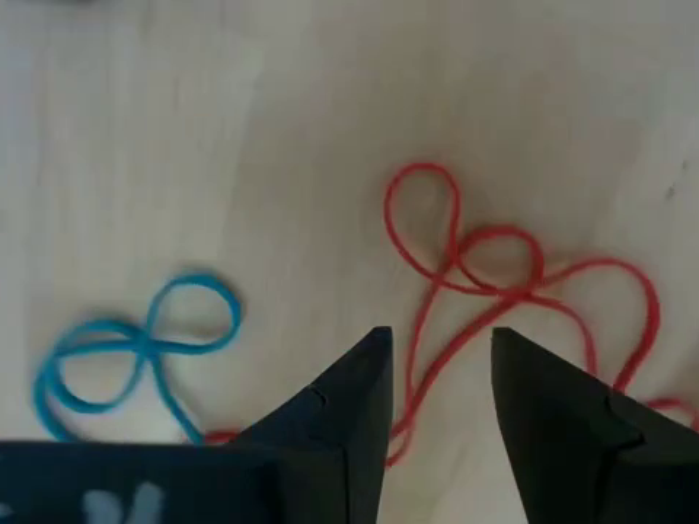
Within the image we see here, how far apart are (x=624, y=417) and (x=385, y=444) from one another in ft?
0.143

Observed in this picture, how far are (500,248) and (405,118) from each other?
0.042 m

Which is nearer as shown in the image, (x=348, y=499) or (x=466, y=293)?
(x=348, y=499)

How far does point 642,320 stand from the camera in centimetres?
12.9

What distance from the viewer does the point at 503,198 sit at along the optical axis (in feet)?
0.387

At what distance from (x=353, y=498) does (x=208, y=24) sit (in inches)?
3.95

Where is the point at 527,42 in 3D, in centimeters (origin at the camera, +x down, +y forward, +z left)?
(-4.9, 10.4, -4.0)

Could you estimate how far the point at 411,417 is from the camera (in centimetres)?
14.6

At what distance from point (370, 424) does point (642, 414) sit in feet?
0.129

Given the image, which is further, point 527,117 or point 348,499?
point 527,117

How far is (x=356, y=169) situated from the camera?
0.385 ft

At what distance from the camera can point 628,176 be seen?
0.374ft

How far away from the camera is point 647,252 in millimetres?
121

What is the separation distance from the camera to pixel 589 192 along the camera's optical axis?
116mm

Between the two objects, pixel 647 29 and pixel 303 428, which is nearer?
pixel 303 428

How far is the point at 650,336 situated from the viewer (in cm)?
13.1

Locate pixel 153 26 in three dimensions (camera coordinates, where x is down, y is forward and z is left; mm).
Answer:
(-52, 108, 43)
